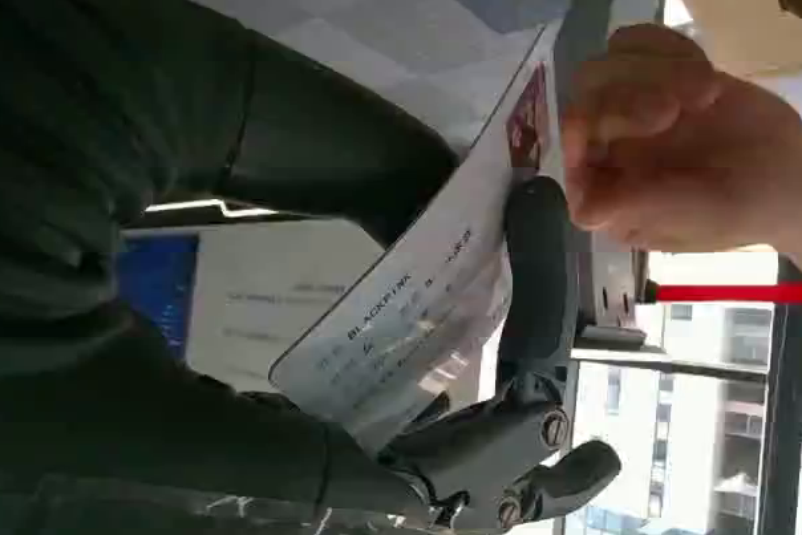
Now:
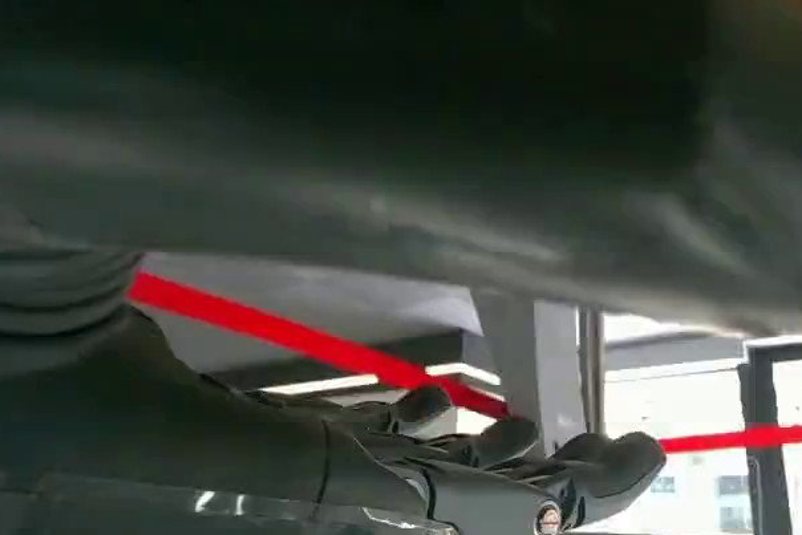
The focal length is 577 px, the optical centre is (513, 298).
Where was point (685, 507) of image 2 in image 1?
[698, 336]
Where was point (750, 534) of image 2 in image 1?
[759, 370]
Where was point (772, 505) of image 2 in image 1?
[783, 340]
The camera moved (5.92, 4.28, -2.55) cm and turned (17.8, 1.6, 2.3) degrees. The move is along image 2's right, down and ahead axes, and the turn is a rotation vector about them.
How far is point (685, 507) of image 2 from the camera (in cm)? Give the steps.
Same point in image 1: (698, 336)
Lens distortion: small
Corrected for the turn = (698, 336) rotated by (-17.8, -1.6, -2.3) degrees = (698, 517)
Parallax in x = 698 − 685 = 13 px
Pixels from centre = 698 − 513 = 185 px
Depth = (focal length × move right − pixels from centre × move ahead) ÷ parallax = (577 × 5.92 − 185 × (-2.55)) ÷ 13 = (3415.84 − (-471.75)) ÷ 13 = 3887.59 ÷ 13 = 299.0 cm
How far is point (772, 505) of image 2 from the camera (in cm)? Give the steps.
Same point in image 1: (783, 340)
Lens distortion: small
Corrected for the turn = (783, 340) rotated by (-17.8, -1.6, -2.3) degrees = (787, 517)
Parallax in x = 787 − 772 = 15 px
Pixels from centre = 787 − 513 = 274 px
Depth = (focal length × move right − pixels from centre × move ahead) ÷ parallax = (577 × 5.92 − 274 × (-2.55)) ÷ 15 = (3415.84 − (-698.7)) ÷ 15 = 4114.54 ÷ 15 = 274.3 cm
